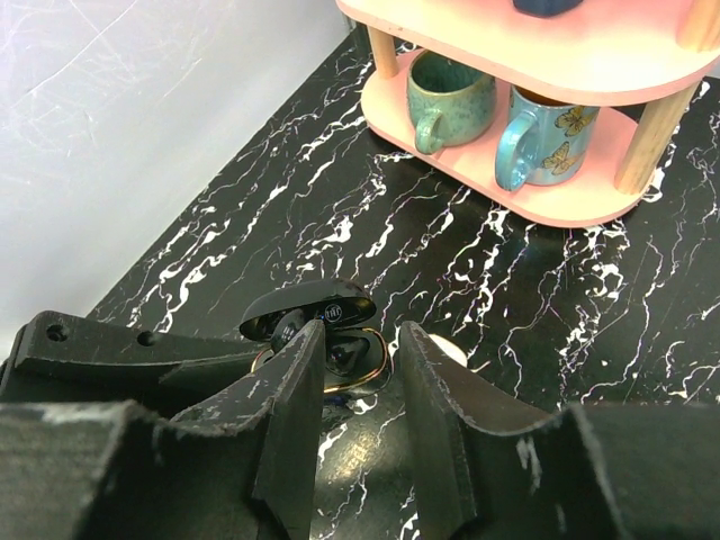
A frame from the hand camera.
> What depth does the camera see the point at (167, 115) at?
59.9 cm
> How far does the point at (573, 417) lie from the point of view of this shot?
3.4 cm
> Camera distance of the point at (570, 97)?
33.7 cm
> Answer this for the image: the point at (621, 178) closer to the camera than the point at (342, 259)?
Yes
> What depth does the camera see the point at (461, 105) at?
47.6 cm
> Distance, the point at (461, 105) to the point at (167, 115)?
39.7 cm
